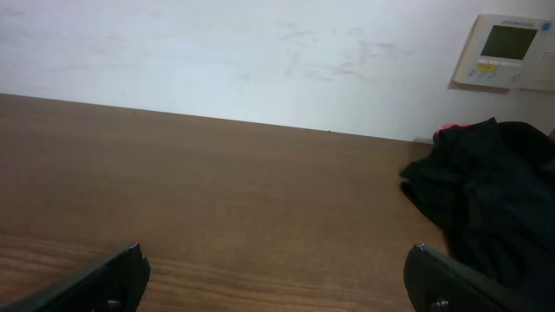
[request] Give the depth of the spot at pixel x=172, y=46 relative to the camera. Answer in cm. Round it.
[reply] 56cm
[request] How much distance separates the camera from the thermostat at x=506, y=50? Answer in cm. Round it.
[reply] 52cm
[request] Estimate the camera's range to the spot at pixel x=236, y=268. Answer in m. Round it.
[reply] 0.29m
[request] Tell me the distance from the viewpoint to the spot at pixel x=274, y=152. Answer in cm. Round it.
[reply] 52cm
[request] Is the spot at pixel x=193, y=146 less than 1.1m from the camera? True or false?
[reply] True
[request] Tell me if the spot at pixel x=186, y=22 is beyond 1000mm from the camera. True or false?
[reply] False
